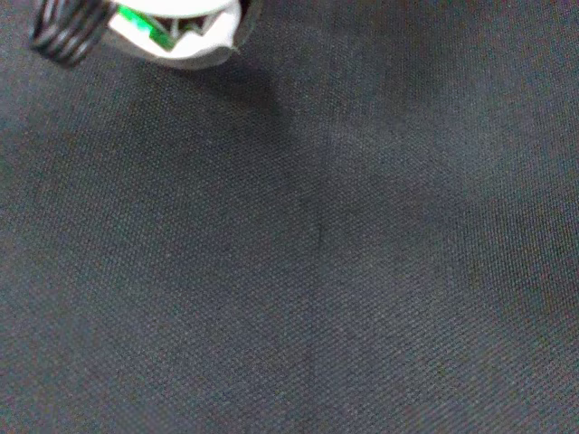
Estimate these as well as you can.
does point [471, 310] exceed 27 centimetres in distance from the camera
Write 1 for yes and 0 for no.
0
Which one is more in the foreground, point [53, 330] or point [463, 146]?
point [53, 330]
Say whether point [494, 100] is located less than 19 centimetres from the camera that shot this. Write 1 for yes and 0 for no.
1
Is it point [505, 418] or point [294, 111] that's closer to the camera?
point [505, 418]
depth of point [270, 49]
13.4 centimetres
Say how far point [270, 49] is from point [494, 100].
5.6 centimetres
